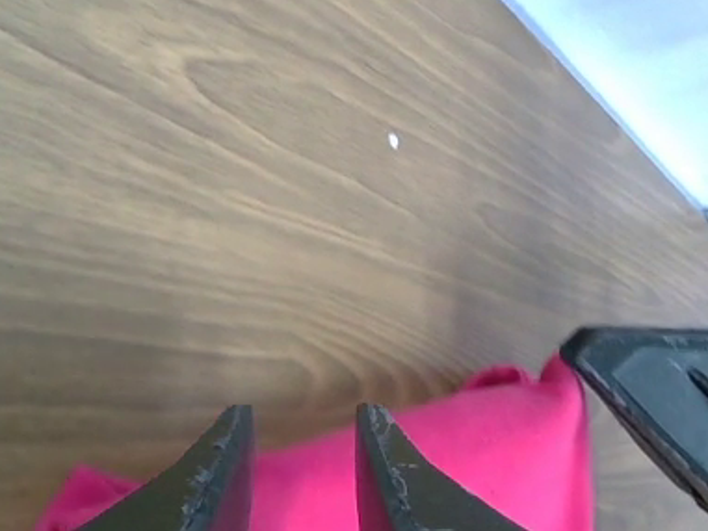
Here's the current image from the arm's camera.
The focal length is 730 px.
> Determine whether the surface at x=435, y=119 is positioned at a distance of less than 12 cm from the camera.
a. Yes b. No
b
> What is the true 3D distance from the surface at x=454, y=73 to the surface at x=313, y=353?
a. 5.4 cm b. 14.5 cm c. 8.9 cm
b
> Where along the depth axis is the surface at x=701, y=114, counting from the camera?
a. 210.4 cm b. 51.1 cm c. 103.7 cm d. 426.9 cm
b
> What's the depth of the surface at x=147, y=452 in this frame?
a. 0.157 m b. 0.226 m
a
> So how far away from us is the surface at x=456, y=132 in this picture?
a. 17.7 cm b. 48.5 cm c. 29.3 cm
c
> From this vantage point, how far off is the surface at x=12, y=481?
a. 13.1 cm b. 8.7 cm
a
